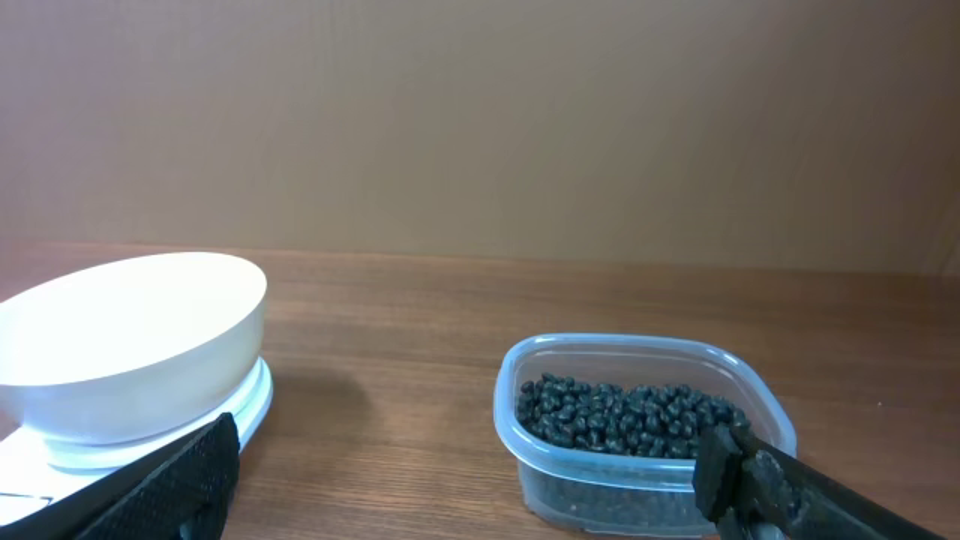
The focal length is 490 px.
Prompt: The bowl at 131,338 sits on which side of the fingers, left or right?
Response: The bowl at 131,338 lies to the gripper's left.

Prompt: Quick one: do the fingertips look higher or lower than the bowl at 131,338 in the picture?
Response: The fingertips are lower in the picture.

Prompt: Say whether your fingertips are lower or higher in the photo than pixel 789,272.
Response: The fingertips are lower in the photo.

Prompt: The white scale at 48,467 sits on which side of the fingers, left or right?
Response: The white scale at 48,467 lies to the gripper's left.

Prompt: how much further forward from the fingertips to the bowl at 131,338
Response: Counting only the direction the gripper points, the bowl at 131,338 is ahead of the jaw tips by 244 millimetres.

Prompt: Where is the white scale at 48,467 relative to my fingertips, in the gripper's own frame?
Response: In the tool frame, the offset from the fingertips to the white scale at 48,467 is 263 millimetres to the left, 163 millimetres down and 145 millimetres forward.

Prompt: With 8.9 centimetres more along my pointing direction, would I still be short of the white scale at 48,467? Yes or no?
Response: Yes

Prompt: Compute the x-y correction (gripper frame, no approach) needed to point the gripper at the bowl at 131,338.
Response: The sideways and vertical offset from the gripper's axis to the bowl at 131,338 is 269 millimetres to the left and 133 millimetres down.

